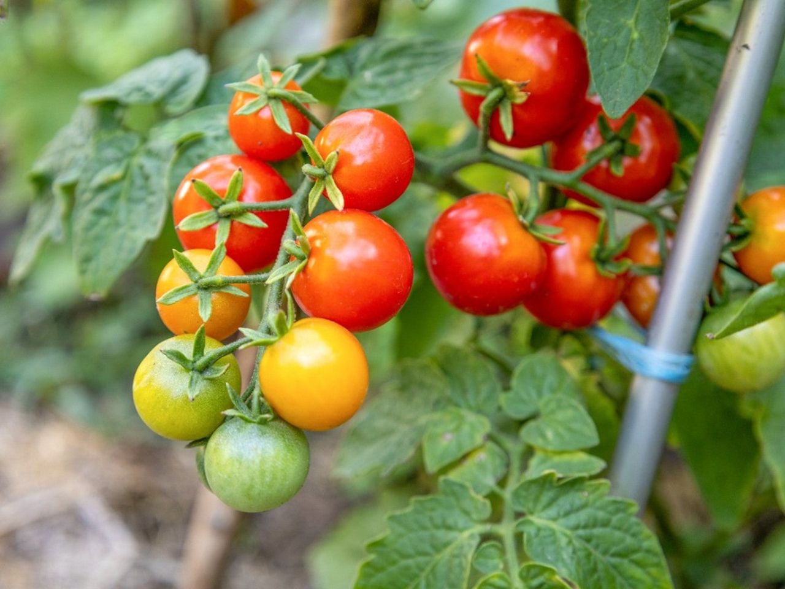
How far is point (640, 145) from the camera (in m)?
0.386
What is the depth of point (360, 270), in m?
0.321
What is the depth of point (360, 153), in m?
0.331
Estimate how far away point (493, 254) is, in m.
0.366
